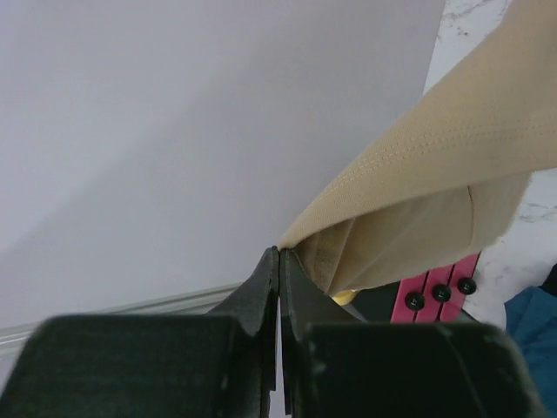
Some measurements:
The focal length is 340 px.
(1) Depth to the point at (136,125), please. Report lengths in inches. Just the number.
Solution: 19.0
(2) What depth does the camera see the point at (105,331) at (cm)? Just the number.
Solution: 3.3
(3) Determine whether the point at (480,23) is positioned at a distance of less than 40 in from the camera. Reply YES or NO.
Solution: YES
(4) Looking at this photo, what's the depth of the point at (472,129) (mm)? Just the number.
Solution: 130
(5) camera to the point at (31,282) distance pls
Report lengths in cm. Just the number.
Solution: 51.7
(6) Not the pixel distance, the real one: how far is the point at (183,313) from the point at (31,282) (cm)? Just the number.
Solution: 23.9
